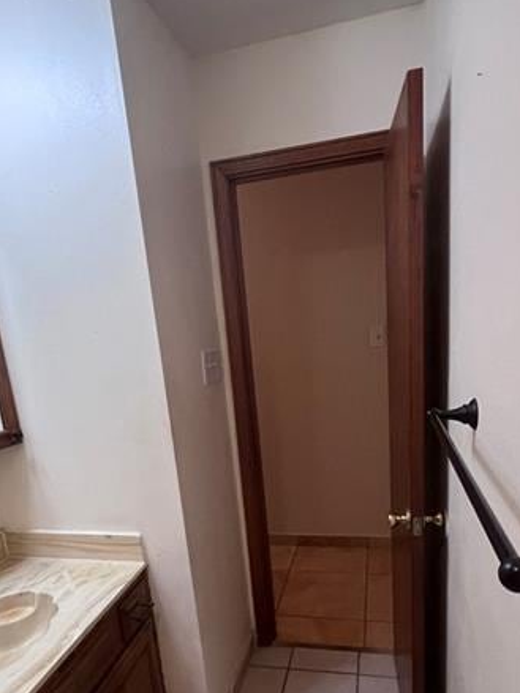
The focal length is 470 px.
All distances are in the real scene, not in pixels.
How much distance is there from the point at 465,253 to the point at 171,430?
921 millimetres

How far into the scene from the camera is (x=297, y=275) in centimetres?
294

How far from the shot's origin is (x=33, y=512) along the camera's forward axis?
1552mm

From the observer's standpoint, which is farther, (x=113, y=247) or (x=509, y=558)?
(x=113, y=247)

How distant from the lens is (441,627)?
141 cm

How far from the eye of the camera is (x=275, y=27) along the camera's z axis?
1.90 m

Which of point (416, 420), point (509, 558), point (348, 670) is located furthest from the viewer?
point (348, 670)

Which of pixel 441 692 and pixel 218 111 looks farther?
pixel 218 111

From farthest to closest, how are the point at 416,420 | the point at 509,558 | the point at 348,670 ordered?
1. the point at 348,670
2. the point at 416,420
3. the point at 509,558

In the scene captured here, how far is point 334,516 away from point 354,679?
121cm

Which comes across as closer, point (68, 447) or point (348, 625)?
point (68, 447)

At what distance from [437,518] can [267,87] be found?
64.7 inches

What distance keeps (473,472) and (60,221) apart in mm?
1303

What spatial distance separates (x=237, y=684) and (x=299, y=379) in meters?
1.74

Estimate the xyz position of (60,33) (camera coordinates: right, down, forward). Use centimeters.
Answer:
(-54, -80, 147)

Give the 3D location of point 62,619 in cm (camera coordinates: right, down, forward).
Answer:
(-55, 76, 116)

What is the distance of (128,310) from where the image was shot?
4.73ft

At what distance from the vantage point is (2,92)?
1.51m

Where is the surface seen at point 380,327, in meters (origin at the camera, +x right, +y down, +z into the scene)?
(0.69, -0.07, 2.84)

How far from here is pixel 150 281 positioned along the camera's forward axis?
1.44m

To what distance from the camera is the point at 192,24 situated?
71.9 inches

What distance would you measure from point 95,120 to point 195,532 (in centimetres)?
126

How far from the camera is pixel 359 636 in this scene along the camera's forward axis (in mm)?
2070
